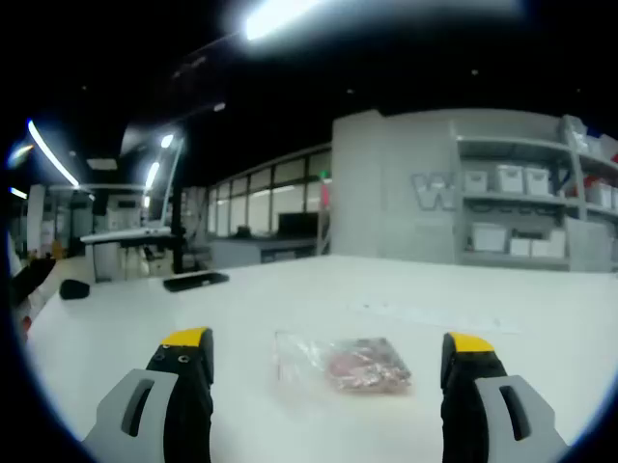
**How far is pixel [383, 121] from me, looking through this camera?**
8.2 feet

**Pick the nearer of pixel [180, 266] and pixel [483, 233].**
pixel [180, 266]

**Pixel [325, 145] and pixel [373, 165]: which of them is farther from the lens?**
pixel [325, 145]

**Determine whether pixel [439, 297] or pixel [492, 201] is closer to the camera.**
pixel [439, 297]

